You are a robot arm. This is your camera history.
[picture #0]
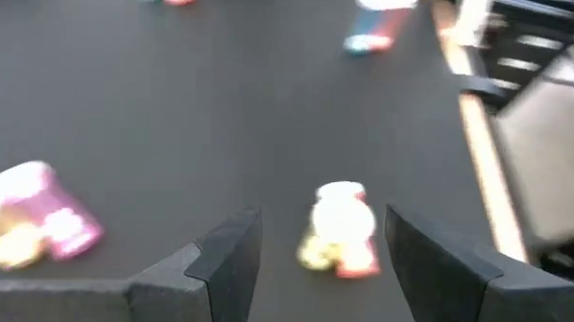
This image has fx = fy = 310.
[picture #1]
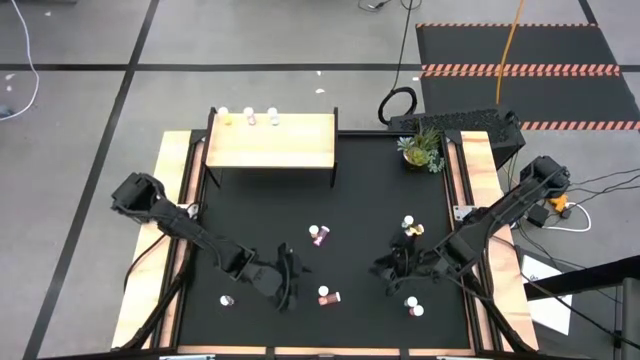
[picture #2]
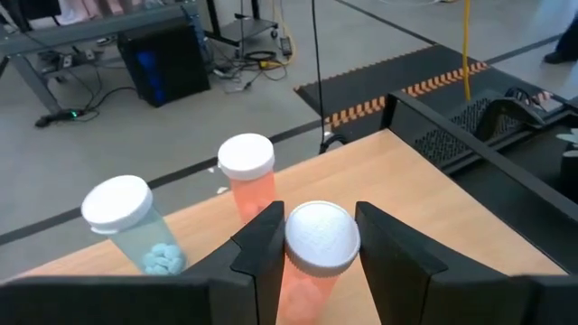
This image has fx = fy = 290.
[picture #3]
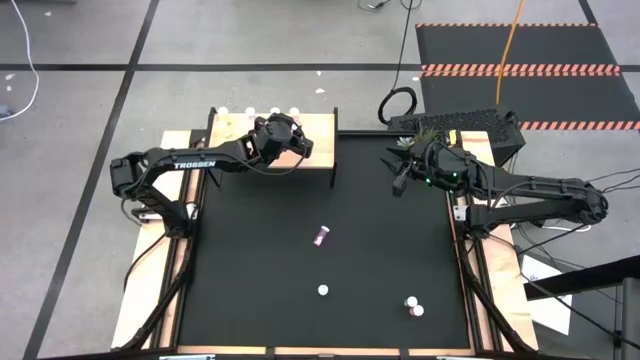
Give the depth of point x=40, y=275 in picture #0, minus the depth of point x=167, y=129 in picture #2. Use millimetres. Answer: -1722 mm.
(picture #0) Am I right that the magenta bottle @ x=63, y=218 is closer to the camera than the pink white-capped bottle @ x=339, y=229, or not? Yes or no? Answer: No.
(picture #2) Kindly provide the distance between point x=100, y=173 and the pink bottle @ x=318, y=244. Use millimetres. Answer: Roughly 1904 mm.
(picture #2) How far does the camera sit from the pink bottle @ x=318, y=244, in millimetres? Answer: Roughly 91 mm.
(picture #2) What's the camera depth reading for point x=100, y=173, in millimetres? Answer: Roughly 1650 mm.
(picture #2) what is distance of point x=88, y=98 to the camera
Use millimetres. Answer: Roughly 2209 mm.
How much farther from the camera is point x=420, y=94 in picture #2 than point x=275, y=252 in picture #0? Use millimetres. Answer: 1755 mm.
